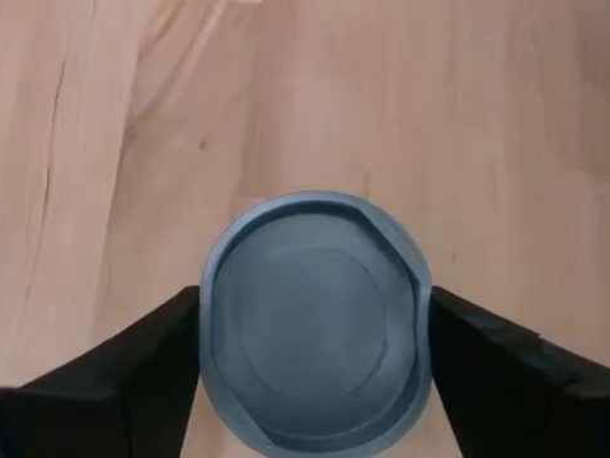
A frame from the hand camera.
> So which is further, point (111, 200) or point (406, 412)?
Point (111, 200) lies farther out.
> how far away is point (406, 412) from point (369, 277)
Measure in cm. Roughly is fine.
Straight line: 3 cm.
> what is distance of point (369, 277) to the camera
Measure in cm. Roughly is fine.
Approximately 11 cm.
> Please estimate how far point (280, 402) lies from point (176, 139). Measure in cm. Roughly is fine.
Around 10 cm, point to point.
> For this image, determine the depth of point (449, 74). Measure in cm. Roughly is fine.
Looks like 16 cm.
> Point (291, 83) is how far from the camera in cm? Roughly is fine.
Depth: 16 cm.
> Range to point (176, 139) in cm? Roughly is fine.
Its depth is about 15 cm.
